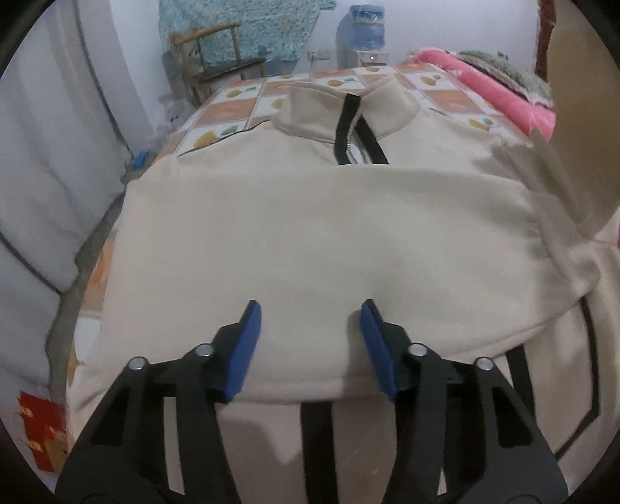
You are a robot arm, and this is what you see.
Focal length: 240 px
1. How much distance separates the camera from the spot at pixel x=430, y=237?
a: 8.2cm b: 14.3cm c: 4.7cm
b: 14.3cm
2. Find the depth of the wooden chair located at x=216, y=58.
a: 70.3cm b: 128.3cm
b: 128.3cm
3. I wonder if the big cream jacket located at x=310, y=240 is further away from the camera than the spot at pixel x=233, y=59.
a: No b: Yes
a: No
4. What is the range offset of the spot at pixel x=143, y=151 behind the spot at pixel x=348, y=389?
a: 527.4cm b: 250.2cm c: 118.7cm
c: 118.7cm
